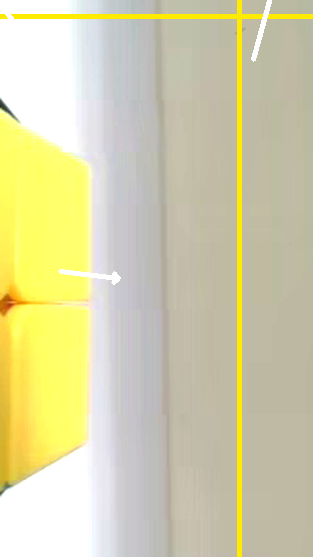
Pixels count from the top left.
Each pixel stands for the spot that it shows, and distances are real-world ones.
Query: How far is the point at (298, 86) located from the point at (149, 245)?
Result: Straight line: 10.5 cm.
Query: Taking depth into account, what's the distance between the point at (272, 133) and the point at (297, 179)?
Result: ~2.5 cm
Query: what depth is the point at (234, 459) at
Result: 27.1 cm, roughly.
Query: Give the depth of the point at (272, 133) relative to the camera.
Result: About 24.8 cm.
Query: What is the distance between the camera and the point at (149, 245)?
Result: 28.3 cm.
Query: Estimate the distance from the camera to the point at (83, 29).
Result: Close to 24.4 cm.
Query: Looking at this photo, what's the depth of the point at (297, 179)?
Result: I'd estimate 24.3 cm.
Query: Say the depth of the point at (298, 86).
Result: Roughly 24.0 cm.
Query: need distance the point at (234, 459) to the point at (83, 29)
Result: Around 21.7 cm, point to point.
